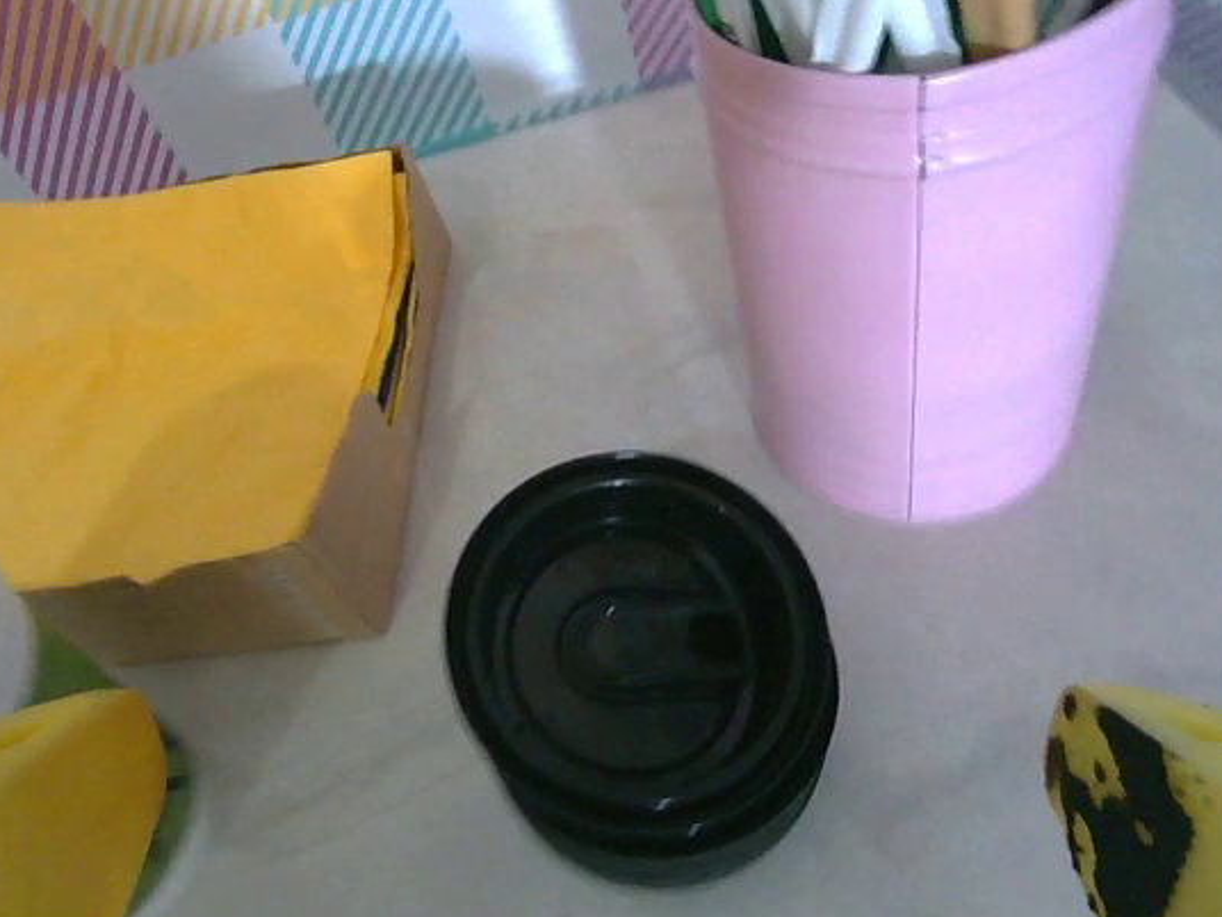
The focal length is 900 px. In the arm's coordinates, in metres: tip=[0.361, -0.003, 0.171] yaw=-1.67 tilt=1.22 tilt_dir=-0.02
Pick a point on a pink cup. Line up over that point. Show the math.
Pink cup: at (942, 236)
Going straight down, the gripper lands: below the picture
Gap right in the picture ~ 0.067 m
Gap up in the picture ~ 0.120 m
Picture right, in the arm's axes = (cos(yaw), sin(yaw)) = (cos(-1.67), sin(-1.67)) = (-0.099, -0.995)
Picture up, in the arm's axes = (-sin(yaw), cos(yaw)) = (0.995, -0.099)
Move = gap right * picture right + gap up * picture up = 0.067 * (-0.099, -0.995) + 0.120 * (0.995, -0.099) = (0.113, -0.079) m
New position = tip + move = (0.361, -0.003) + (0.113, -0.079) = (0.474, -0.082) m
Length of the move = sqrt(0.113**2 + (-0.079)**2) = 0.138 m
Lined up already (within 0.02 m)? 0.138 >= 0.02, so no
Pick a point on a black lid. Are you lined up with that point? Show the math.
Black lid: at (639, 651)
Going straight down, the gripper lands: below the picture
Gap right in the picture ~ -0.016 m
Gap up in the picture ~ 0.072 m
Picture right, in the arm's axes = (cos(yaw), sin(yaw)) = (cos(-1.67), sin(-1.67)) = (-0.099, -0.995)
Picture up, in the arm's axes = (-sin(yaw), cos(yaw)) = (0.995, -0.099)
Move = gap right * picture right + gap up * picture up = -0.016 * (-0.099, -0.995) + 0.072 * (0.995, -0.099) = (0.073, 0.009) m
New position = tip + move = (0.361, -0.003) + (0.073, 0.009) = (0.434, 0.006) m
Length of the move = sqrt(0.073**2 + 0.009**2) = 0.074 m
Lined up (within 0.02 m)? 0.074 >= 0.02, so no
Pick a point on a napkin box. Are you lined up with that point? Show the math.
Napkin box: at (188, 418)
Going straight down, the gripper lands: below the picture
Gap right in the picture ~ -0.187 m
Gap up in the picture ~ 0.189 m
Picture right, in the arm's axes = (cos(yaw), sin(yaw)) = (cos(-1.67), sin(-1.67)) = (-0.099, -0.995)
Picture up, in the arm's axes = (-sin(yaw), cos(yaw)) = (0.995, -0.099)
Move = gap right * picture right + gap up * picture up = -0.187 * (-0.099, -0.995) + 0.189 * (0.995, -0.099) = (0.207, 0.167) m
New position = tip + move = (0.361, -0.003) + (0.207, 0.167) = (0.568, 0.164) m
Length of the move = sqrt(0.207**2 + 0.167**2) = 0.266 m
Lined up (within 0.02 m)? 0.266 >= 0.02, so no
